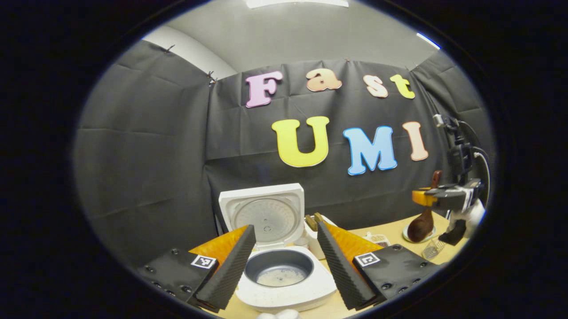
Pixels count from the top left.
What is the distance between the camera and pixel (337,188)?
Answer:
It's about 77.6cm away.
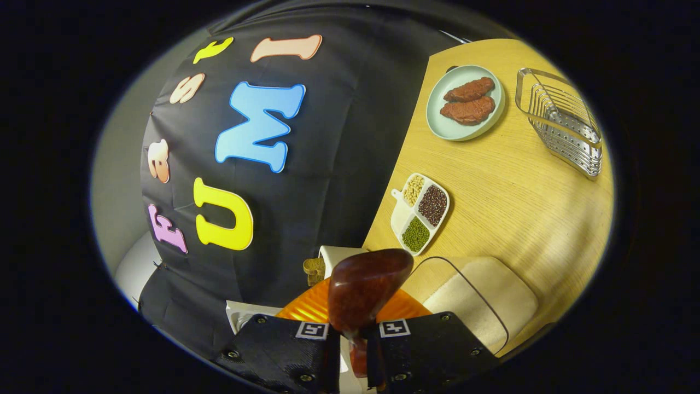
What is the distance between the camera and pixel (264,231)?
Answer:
It's about 61.9cm away.
